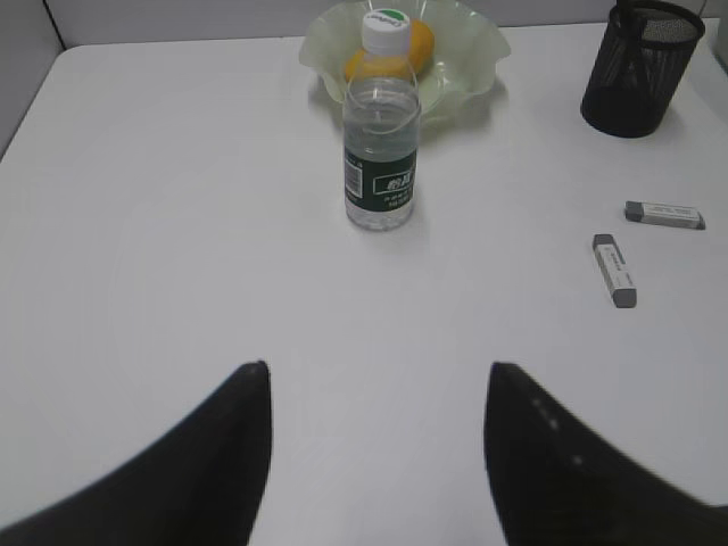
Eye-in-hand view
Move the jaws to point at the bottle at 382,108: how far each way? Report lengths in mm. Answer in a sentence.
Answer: It needs 8 millimeters to the right and 29 millimeters up.
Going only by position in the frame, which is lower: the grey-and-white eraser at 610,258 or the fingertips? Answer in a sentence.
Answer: In the frame, the fingertips appear lower than the grey-and-white eraser at 610,258.
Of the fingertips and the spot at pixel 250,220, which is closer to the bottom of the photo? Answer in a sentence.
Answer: The fingertips are closer to the bottom edge than the spot at pixel 250,220.
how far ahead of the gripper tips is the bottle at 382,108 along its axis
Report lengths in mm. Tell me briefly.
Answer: About 307 millimeters along the axis.
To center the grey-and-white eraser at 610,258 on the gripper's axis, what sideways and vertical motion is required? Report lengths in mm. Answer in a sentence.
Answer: In the end effector's frame, pointing the fingers straight at the grey-and-white eraser at 610,258 calls for a shift of 189 millimeters to the right and 88 millimeters down.
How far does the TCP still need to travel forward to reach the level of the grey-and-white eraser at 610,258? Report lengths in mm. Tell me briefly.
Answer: Something like 313 millimeters.
